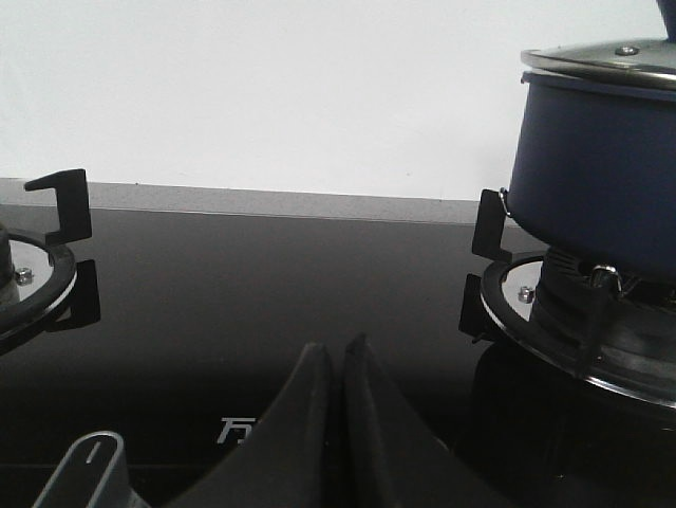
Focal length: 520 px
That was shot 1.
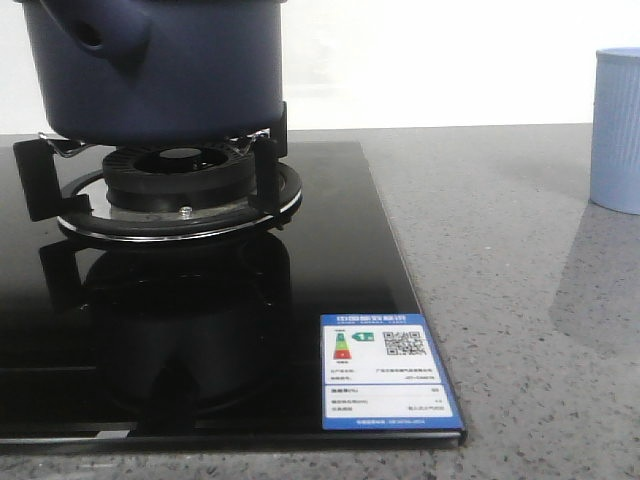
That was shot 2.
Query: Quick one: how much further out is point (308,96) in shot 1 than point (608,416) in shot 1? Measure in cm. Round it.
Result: 28 centimetres.
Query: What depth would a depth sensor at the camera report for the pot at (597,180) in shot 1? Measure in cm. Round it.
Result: 25 centimetres.
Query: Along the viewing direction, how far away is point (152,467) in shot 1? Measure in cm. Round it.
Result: 21 centimetres.
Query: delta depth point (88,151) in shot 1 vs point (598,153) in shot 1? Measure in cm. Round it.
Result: 29 centimetres.
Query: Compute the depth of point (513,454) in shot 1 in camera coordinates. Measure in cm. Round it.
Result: 23 centimetres.
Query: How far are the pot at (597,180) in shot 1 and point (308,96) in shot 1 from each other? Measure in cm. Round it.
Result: 34 centimetres.
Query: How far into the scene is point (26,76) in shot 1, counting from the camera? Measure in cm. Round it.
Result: 51 centimetres.
